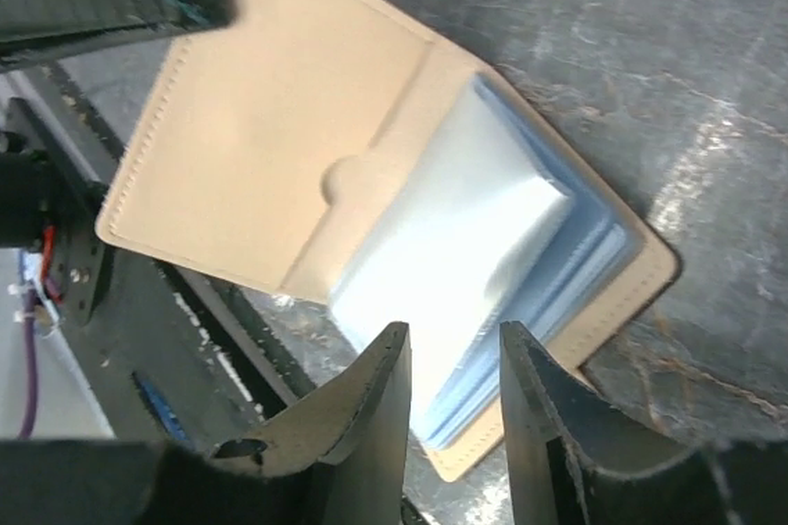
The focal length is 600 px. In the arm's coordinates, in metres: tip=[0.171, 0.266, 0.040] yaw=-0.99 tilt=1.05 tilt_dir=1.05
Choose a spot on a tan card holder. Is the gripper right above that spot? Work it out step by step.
Tan card holder: at (301, 99)
Going straight down, the gripper lands at: (525, 323)
Error right in the picture ≈ -0.050 m
Error up in the picture ≈ 0.065 m
Picture right, in the arm's axes = (cos(yaw), sin(yaw)) = (cos(-0.99), sin(-0.99)) = (0.549, -0.836)
Picture up, in the arm's axes = (-sin(yaw), cos(yaw)) = (0.836, 0.549)
Move = error right · picture right + error up · picture up = -0.050 · (0.549, -0.836) + 0.065 · (0.836, 0.549) = (0.027, 0.077) m
Goal = tip + move = (0.171, 0.266) + (0.027, 0.077) = (0.198, 0.343) m
Length of the move = √(0.027² + 0.077²) = 0.082 m
Lined up (within 0.02 m)? 0.082 ≥ 0.02, so no
